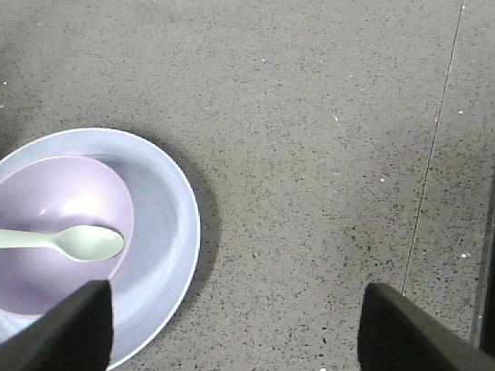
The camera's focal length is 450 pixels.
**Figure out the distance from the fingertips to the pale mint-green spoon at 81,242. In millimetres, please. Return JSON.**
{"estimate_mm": 287}

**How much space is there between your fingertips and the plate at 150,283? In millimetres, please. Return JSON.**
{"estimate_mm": 266}

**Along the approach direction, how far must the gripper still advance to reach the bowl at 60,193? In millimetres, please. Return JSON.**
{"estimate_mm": 272}

